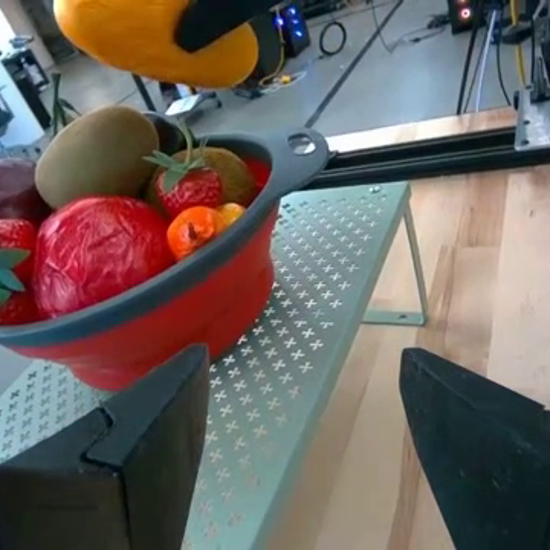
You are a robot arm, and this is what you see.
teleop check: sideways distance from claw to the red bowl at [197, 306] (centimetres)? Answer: Left by 4.0 centimetres.
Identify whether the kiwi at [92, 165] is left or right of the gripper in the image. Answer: Left.
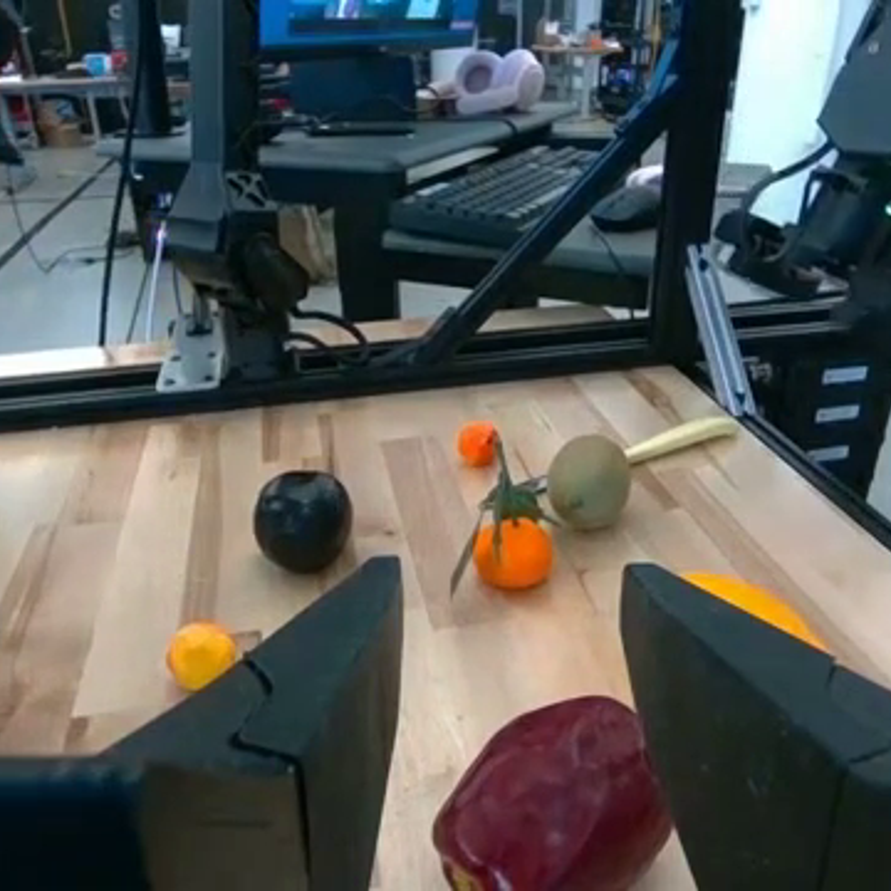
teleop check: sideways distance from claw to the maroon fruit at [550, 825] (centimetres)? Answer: Right by 2.5 centimetres.
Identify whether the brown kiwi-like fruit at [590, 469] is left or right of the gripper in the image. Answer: Right.
